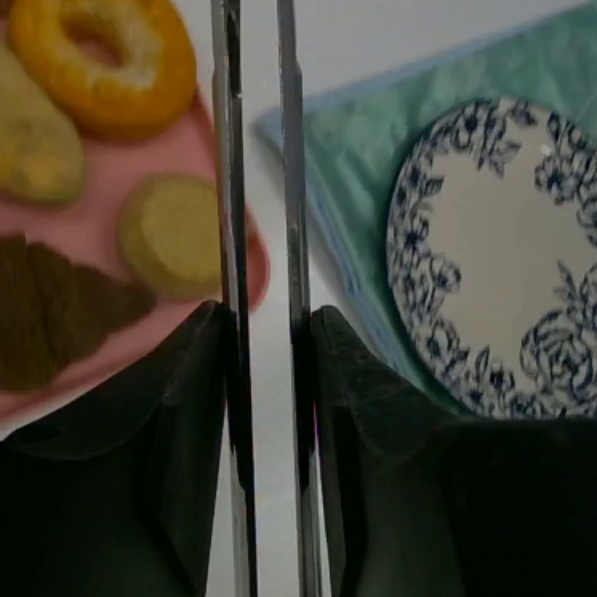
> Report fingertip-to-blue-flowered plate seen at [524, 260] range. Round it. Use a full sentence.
The distance from the fingertips to the blue-flowered plate is 0.30 meters.
